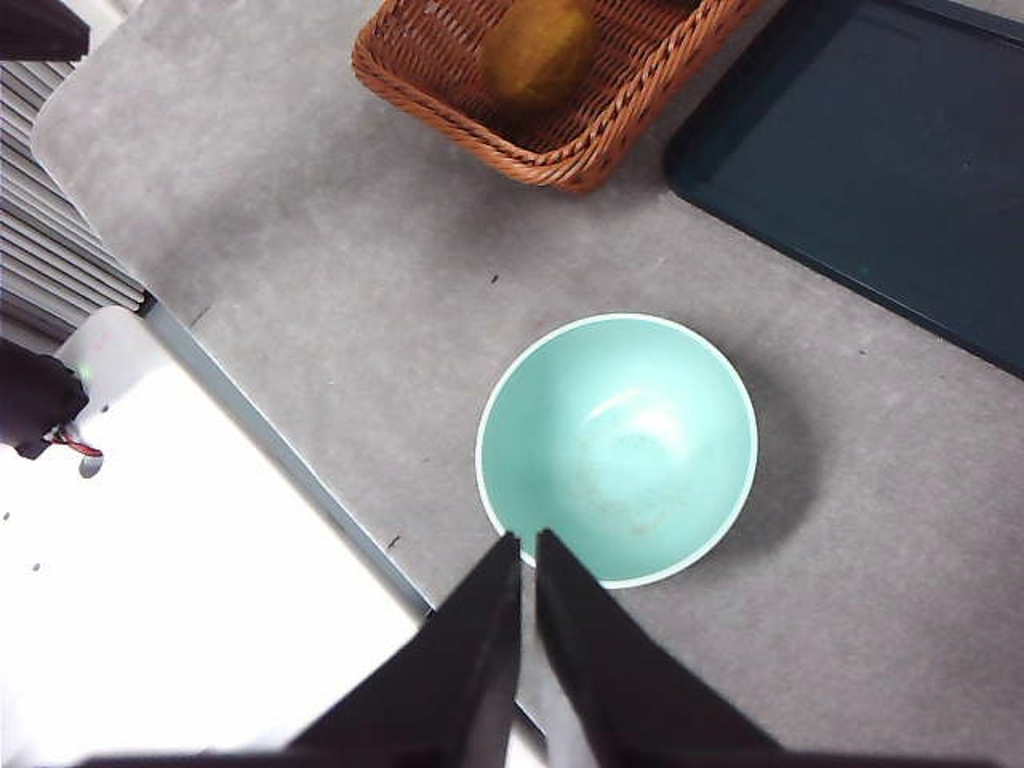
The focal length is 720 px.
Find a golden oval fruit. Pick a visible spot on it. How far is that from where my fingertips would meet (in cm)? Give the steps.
Where the fingertips would meet: pixel (530, 555), depth ≈ 12.3 cm
Golden oval fruit: pixel (543, 50), depth ≈ 39.8 cm
Forward = object depth − fingertip depth = 39.8 − 12.3 = 27.5 cm
Right of the fingertips ≈ 0.9 cm
Down from the fingertips ≈ -21.2 cm
Distance = √(forward² + right² + down²) = √(27.5² + 0.9² + (-21.2)²) = 34.7 cm
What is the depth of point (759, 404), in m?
0.344
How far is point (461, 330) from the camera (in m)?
0.411
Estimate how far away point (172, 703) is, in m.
0.382
